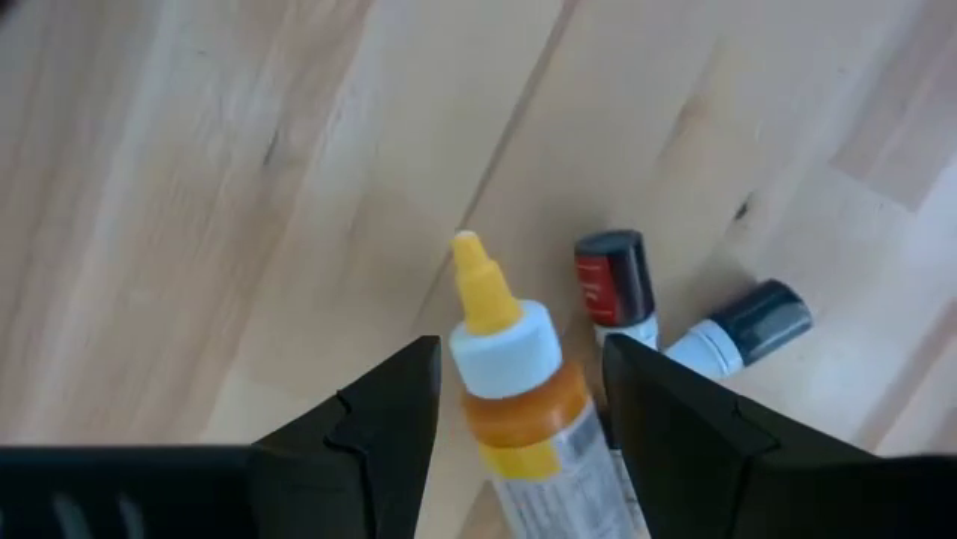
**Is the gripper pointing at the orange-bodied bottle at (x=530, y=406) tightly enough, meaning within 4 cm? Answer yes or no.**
yes

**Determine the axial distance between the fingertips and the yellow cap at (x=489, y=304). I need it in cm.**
~1.2 cm

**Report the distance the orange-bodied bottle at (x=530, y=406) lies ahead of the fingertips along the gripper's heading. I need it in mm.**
~5 mm

